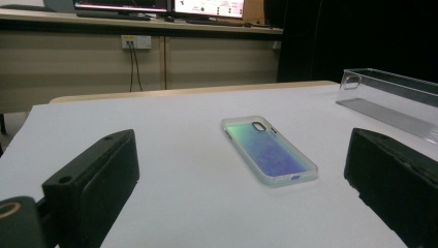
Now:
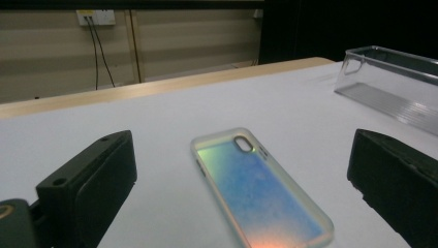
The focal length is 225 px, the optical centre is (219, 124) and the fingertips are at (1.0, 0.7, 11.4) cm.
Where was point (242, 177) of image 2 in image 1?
[257, 143]
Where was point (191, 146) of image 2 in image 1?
[222, 123]
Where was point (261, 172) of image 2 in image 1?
[271, 142]
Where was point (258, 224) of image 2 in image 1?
[267, 166]
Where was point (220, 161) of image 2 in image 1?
[242, 134]
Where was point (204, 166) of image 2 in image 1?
[231, 134]
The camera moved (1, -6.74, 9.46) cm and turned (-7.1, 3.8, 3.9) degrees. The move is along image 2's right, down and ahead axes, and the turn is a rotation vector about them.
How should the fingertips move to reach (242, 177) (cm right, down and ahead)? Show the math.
Same point in image 1: (257, 143)
Lens distortion: small
Corrected for the turn = (257, 143) rotated by (7.1, -3.8, -3.9) degrees = (242, 113)
Disparity in y = 113 - 177 = -64 px
Pixels from centre = 113 - 124 = -11 px
Depth = (focal length * move down - pixels from centre * move ahead) / disparity = (225 * (-6.74) - (-11) * 9.46) / (-64) = (-1516.5 - (-104.06)) / (-64) = -1412.44 / (-64) = 22.1 cm
Right of the camera = (x - centre x) * depth / focal length = (242 - 219) * 22.1 / 225 = 2.3 cm
Down from the camera = (y - centre y) * depth / focal length = (177 - 124) * 22.1 / 225 = 5.2 cm
From the fingertips = (right, down, depth) - fingertips = (2.3, 5.2, 22.1) - (1.0, 0.7, 11.4) = (1.3, 4.5, 10.7) cm
Between the fingers? no
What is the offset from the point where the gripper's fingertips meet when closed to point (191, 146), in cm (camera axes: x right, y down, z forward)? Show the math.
Same point in image 1: (222, 123)
Lens distortion: small
Corrected for the turn = (222, 123) rotated by (7.1, -3.8, -3.9) degrees = (206, 95)
Disparity in y = 95 - 146 = -51 px
Pixels from centre = 95 - 124 = -29 px
Depth = (focal length * move down - pixels from centre * move ahead) / disparity = (225 * (-6.74) - (-29) * 9.46) / (-51) = (-1516.5 - (-274.34)) / (-51) = -1242.16 / (-51) = 24.4 cm
Right of the camera = (x - centre x) * depth / focal length = (191 - 219) * 24.4 / 225 = -3.0 cm
Down from the camera = (y - centre y) * depth / focal length = (146 - 124) * 24.4 / 225 = 2.4 cm
From the fingertips = (right, down, depth) - fingertips = (-3.0, 2.4, 24.4) - (1.0, 0.7, 11.4) = (-4.0, 1.7, 13.0) cm
Between the fingers? no
